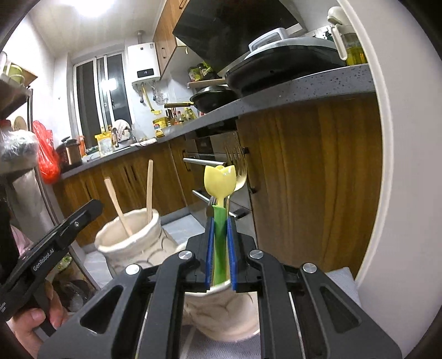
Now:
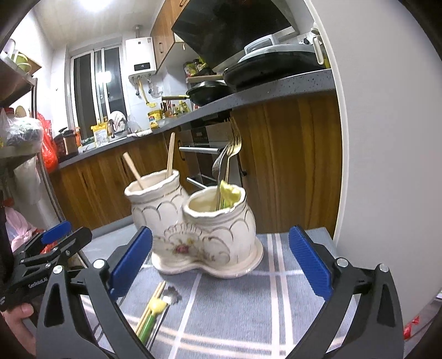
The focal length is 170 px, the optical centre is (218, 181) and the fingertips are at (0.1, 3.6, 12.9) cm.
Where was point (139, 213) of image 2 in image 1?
[111, 269]
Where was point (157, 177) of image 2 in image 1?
[138, 216]
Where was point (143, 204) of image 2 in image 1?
[115, 261]
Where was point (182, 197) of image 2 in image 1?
[163, 251]
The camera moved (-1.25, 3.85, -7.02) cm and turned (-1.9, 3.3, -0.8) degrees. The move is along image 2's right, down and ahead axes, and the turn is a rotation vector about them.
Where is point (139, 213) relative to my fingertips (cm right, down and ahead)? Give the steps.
Same point in image 1: (111, 269)
Lens distortion: too large to triangulate
Depth ≈ 19.9 cm
Right of the camera ≈ -10.2 cm
Down from the camera ≈ 4.2 cm
Offset = (right, down, depth) − fingertips = (-10.2, 4.2, 19.9) − (0.1, 3.6, 12.9) = (-10.3, 0.6, 7.0) cm
Between the fingers? no
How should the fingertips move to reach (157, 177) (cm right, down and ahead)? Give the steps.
Same point in image 1: (138, 216)
Lens distortion: too large to triangulate
Depth ≈ 25.6 cm
Right of the camera ≈ -9.6 cm
Down from the camera ≈ -0.6 cm
Offset = (right, down, depth) − fingertips = (-9.6, -0.6, 25.6) − (0.1, 3.6, 12.9) = (-9.7, -4.2, 12.7) cm
Between the fingers? no
